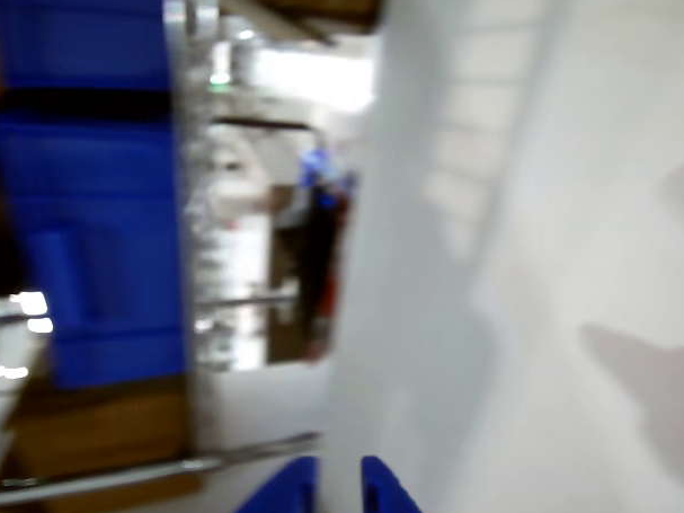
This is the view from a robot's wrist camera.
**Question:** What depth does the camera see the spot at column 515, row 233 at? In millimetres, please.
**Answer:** The spot at column 515, row 233 sits about 233 millimetres away.

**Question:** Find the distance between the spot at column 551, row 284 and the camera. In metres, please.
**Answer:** Depth: 0.208 metres.

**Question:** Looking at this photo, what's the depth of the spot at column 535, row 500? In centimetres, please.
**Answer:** Somewhere near 22.5 centimetres.

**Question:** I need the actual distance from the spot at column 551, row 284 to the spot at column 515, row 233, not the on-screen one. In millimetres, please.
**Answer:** Around 39 millimetres.

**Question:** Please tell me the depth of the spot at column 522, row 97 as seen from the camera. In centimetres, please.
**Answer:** Approximately 22.5 centimetres.

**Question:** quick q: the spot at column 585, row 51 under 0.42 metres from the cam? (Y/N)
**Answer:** Y

